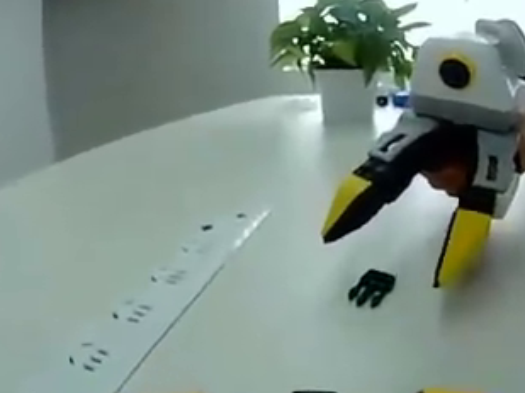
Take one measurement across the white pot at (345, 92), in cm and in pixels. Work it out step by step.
Actual size ≈ 12.7 cm
Edge pixels: (321, 97), (374, 97)
Size in pixels = 374 − 321 = 53 px
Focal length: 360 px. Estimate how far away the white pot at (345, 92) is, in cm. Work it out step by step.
Distance from the camera = focal length × actual size ÷ size in pixels = 360 × 12.7 ÷ 53 = 86.3 cm
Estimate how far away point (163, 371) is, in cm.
15.9
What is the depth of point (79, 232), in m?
0.31
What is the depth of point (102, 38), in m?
2.11
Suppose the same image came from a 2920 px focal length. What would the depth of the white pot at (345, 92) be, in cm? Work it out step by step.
Distance from the camera = focal length × actual size ÷ size in pixels = 2920 × 12.7 ÷ 53 = 699.7 cm
